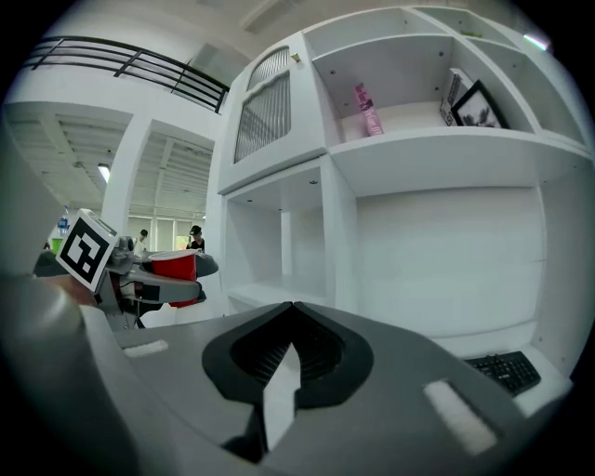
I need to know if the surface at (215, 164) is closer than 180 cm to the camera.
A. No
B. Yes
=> B.
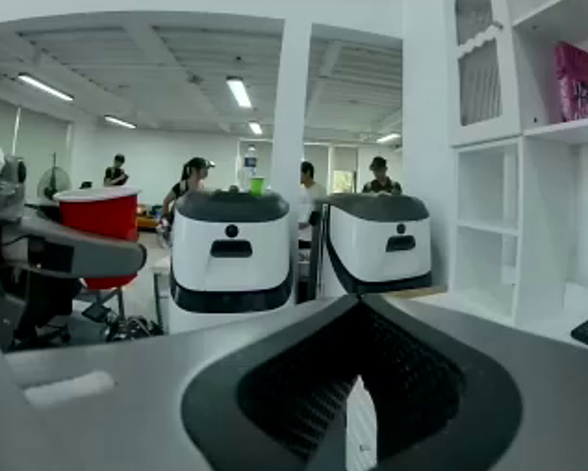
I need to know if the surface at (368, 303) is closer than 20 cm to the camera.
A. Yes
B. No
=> A.
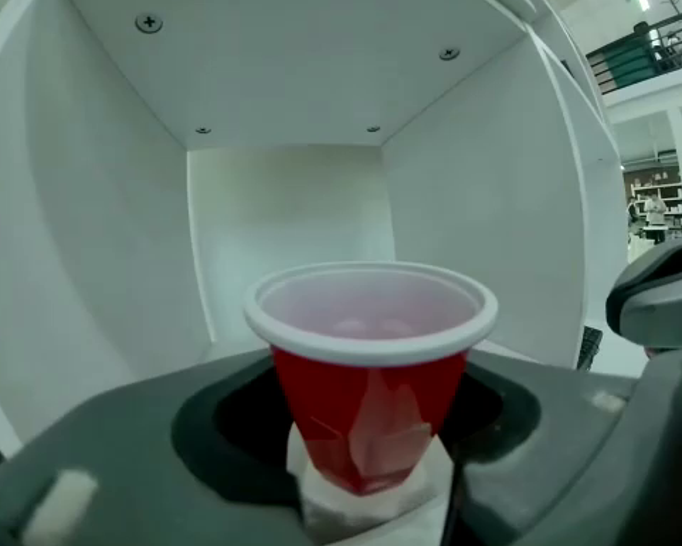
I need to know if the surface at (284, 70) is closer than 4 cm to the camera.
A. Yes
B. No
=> B.
